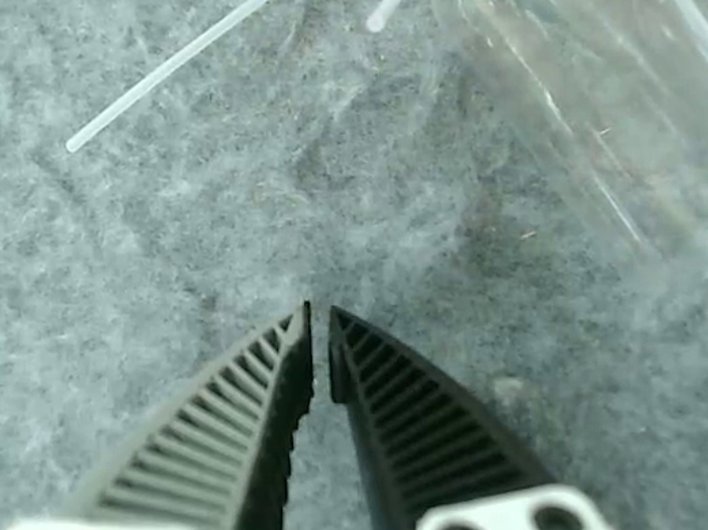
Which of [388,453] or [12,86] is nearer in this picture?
[388,453]

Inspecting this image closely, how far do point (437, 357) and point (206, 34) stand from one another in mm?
101

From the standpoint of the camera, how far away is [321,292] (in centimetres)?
14.5

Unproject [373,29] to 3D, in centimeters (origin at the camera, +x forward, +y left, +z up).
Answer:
(15.6, -0.5, 6.0)

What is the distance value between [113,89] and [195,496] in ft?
0.375

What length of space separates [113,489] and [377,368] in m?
0.047

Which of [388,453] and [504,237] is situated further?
[504,237]

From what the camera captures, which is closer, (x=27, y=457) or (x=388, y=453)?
(x=388, y=453)

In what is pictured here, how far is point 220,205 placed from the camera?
15.1 centimetres

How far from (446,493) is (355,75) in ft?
0.349

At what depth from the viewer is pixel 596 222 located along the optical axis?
14.1cm

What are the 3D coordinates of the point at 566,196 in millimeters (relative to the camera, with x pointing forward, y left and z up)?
(143, -50, 16)

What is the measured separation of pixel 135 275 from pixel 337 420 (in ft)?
0.195

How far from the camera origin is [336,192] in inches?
5.86

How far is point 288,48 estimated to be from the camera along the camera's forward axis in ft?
0.516

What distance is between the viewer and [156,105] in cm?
15.8

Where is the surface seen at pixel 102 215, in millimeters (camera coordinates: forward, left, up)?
(154, 61, 12)

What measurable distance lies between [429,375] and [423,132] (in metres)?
0.067

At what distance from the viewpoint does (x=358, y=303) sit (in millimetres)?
144

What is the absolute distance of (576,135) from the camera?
145mm

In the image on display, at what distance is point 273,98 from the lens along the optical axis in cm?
15.5
